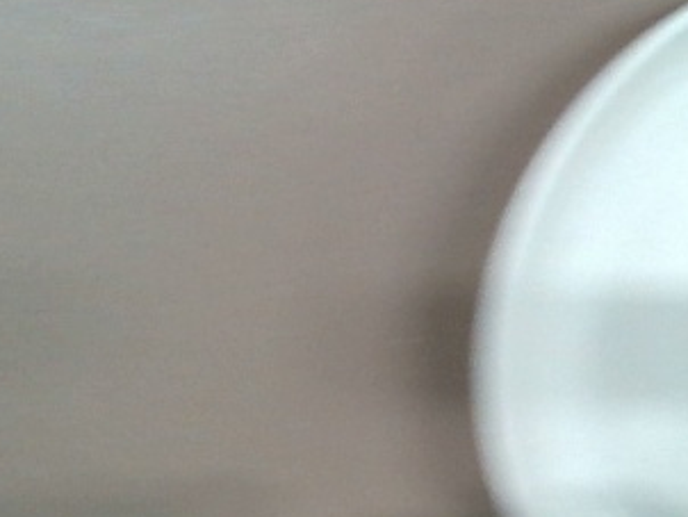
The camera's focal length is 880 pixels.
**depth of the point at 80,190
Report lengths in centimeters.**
23.8

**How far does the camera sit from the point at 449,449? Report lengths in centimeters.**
23.6

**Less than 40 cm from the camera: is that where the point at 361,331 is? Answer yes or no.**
yes

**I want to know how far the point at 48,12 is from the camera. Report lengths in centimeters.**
23.4

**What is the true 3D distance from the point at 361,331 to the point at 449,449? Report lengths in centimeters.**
4.0

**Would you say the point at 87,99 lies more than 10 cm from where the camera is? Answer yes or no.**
yes

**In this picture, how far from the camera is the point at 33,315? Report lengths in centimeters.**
24.4

